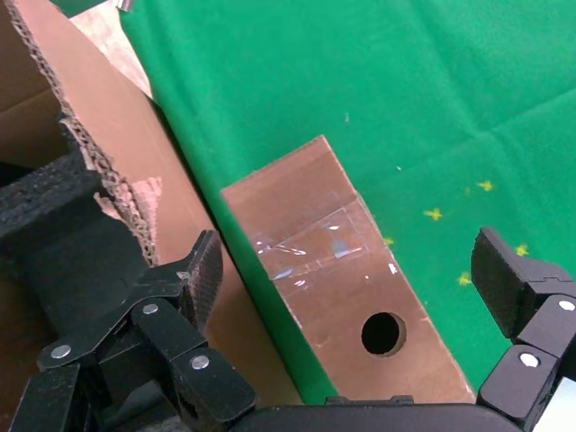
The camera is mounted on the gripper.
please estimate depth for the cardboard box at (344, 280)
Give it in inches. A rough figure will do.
about 7 in

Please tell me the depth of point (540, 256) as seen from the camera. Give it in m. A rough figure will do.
about 0.41 m

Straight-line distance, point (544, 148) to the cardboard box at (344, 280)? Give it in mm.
about 371 mm

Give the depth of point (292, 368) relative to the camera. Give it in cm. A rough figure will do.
about 41 cm

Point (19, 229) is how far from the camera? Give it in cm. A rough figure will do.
about 36 cm

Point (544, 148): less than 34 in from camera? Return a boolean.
true

